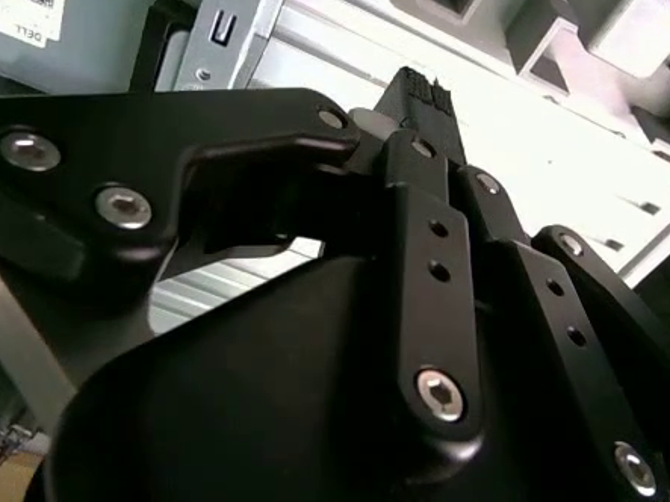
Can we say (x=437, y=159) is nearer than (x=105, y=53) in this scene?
Yes

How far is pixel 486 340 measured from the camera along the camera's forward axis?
0.097 meters

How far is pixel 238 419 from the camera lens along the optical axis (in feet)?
0.213

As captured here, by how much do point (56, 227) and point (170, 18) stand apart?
0.448ft

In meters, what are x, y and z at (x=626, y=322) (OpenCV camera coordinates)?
(0.055, 0.014, 0.111)

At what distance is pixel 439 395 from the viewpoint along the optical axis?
71mm

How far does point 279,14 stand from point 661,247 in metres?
0.326

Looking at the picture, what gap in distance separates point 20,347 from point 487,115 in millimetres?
352

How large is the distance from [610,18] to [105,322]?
192 millimetres

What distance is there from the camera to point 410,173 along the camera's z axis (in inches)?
4.57

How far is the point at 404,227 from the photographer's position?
95mm

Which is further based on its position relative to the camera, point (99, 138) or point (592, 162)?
point (592, 162)

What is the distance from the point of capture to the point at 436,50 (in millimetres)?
357

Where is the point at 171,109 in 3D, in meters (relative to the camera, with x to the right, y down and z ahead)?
(-0.026, -0.023, 0.098)

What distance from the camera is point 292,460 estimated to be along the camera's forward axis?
0.210 feet

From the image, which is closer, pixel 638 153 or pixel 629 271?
pixel 638 153

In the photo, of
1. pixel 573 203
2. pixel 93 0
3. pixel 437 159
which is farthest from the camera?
pixel 573 203

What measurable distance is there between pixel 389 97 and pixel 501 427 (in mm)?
107

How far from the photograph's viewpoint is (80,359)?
2.85 inches

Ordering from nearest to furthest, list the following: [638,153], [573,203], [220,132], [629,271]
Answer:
[220,132] < [638,153] < [573,203] < [629,271]

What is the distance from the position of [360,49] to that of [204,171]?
290 mm

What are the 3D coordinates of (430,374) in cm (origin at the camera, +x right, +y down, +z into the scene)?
(1.1, 1.5, 7.2)

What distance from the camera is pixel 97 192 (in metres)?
0.077
